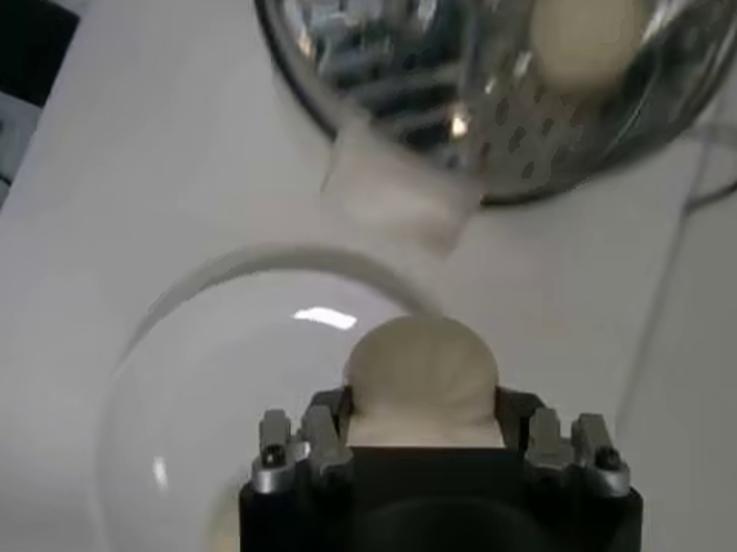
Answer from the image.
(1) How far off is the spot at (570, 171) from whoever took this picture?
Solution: around 34.3 centimetres
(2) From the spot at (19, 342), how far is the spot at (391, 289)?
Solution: around 31.8 centimetres
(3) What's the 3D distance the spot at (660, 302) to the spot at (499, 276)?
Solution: around 18.5 centimetres
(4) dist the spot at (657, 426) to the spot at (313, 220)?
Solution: around 41.9 centimetres
